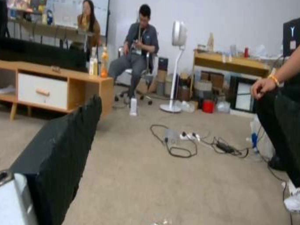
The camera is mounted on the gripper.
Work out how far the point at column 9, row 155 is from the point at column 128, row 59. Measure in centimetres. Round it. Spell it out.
one hundred ninety-four centimetres
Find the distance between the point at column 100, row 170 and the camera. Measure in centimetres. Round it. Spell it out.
one hundred forty-four centimetres
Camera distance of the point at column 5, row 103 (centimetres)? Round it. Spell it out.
two hundred thirty-five centimetres
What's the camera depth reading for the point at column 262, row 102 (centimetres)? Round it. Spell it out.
one hundred centimetres
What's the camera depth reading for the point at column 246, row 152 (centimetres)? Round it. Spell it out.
two hundred centimetres
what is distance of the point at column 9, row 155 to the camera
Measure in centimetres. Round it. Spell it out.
one hundred forty-seven centimetres
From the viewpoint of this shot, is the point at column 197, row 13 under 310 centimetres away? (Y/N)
N
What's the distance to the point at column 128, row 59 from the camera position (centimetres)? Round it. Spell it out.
three hundred fifteen centimetres
